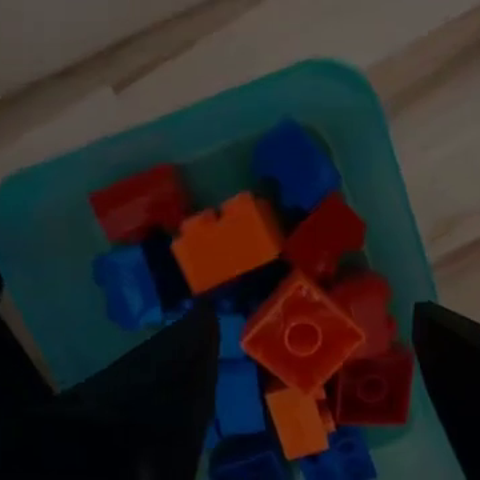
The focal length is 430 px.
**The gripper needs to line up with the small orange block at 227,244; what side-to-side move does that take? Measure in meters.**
From here, 0.028 m left.

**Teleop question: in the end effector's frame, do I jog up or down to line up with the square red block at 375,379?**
Shift down.

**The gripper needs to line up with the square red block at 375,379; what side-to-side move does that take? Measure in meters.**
From here, 0.030 m right.

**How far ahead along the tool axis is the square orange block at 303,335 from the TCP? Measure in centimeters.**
The square orange block at 303,335: 3.3 cm.

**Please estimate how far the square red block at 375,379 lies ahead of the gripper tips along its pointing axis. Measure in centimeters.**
5.8 cm forward.

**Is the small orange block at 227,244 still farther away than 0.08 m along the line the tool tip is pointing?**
nope

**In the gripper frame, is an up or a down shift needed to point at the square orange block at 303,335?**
Shift down.

